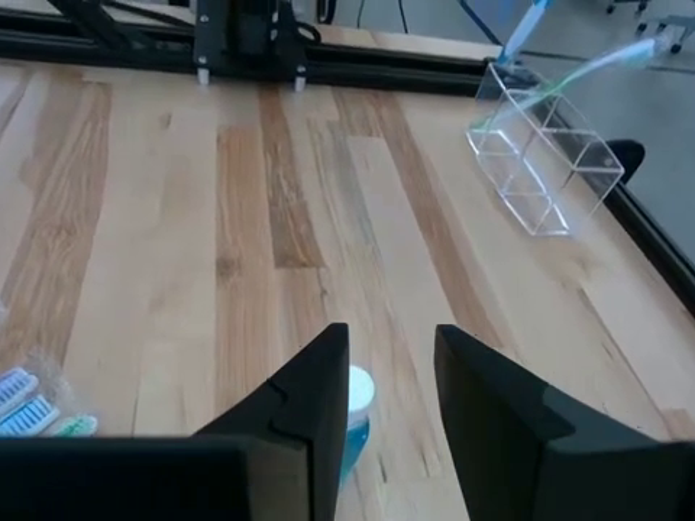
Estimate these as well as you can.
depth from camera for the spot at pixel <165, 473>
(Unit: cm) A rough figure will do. 4 cm
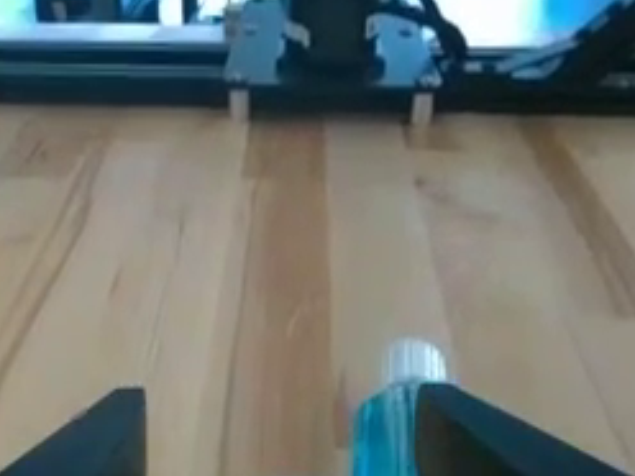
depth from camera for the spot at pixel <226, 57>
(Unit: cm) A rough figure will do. 54 cm
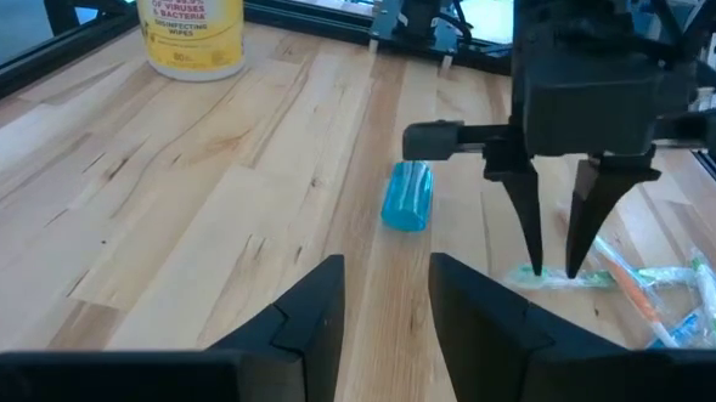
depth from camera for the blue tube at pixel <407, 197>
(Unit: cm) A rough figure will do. 31 cm
